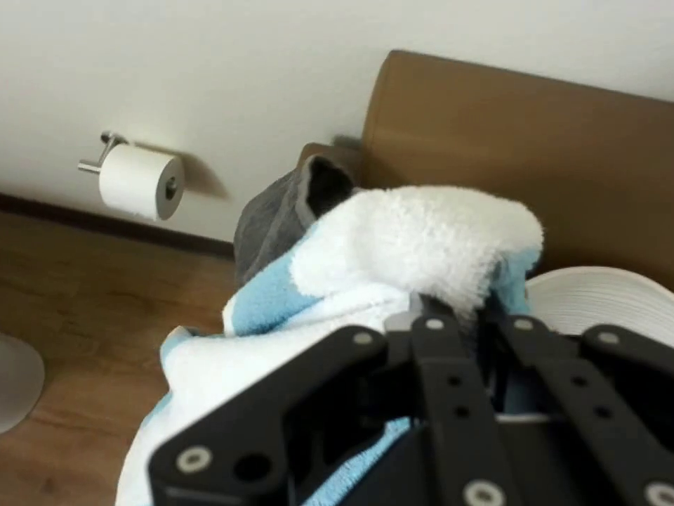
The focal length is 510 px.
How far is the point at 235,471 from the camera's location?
0.279 feet

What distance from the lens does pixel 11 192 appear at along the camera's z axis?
4.601ft

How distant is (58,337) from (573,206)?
4.192ft

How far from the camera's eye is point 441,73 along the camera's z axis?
601mm

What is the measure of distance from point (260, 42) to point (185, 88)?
18.5 centimetres

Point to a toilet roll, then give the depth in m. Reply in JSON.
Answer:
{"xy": [135, 183], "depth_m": 0.921}

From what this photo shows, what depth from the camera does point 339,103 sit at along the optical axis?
2.416ft

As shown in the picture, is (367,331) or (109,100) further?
(109,100)

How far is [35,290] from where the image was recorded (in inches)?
55.10

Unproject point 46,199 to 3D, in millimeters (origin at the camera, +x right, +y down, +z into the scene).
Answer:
(-765, -140, 1398)

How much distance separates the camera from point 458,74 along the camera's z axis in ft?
1.97

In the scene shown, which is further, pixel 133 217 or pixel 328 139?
pixel 133 217

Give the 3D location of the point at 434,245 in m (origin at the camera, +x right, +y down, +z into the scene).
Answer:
(0.028, -0.002, 0.149)

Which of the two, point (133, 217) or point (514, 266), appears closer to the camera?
point (514, 266)

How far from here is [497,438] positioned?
0.08 meters

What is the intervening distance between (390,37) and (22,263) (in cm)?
126.3

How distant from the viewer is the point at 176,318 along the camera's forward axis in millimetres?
1365

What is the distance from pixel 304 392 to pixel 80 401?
4.520 ft
